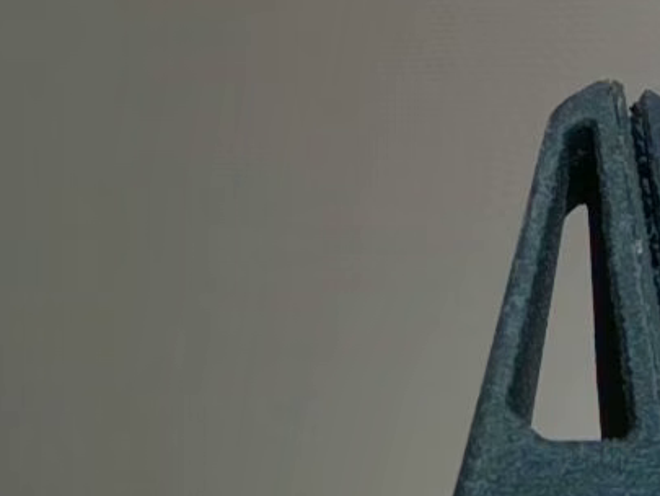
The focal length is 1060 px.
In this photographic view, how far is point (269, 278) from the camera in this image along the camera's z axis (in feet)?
2.077

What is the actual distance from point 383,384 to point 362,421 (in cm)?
4.2

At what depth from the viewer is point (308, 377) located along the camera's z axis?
696mm

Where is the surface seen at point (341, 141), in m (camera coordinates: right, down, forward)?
(0.008, -0.056, 0.560)

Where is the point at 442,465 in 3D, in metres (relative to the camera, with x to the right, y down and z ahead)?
(0.082, 0.153, 0.764)

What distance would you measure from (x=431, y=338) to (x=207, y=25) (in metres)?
0.254

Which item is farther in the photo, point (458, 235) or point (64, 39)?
point (458, 235)

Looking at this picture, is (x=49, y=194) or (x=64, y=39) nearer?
(x=64, y=39)

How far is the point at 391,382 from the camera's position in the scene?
0.700 m

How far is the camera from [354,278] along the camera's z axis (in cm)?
63.1

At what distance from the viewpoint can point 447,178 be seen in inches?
22.67

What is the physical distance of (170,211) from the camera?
59.7 centimetres

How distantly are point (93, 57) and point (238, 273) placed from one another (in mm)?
158

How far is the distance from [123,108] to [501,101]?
0.615ft

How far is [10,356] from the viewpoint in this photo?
2.248ft

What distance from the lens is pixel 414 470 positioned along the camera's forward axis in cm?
76.8

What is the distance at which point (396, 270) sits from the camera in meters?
0.626

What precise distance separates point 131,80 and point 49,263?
13.8 cm

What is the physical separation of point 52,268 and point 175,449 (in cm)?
17.9

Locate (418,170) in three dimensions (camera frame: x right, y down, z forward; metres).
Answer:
(0.049, -0.042, 0.571)
